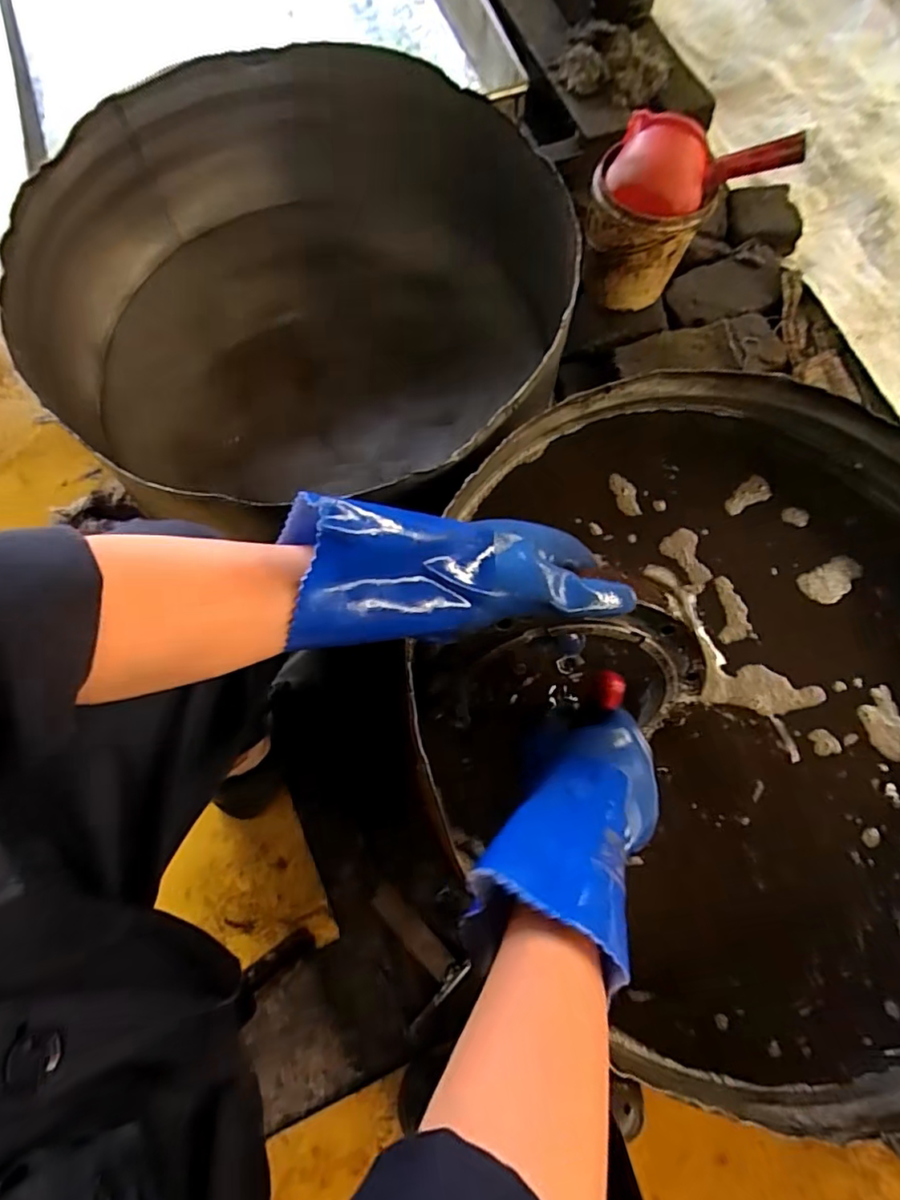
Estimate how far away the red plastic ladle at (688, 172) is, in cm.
82.9
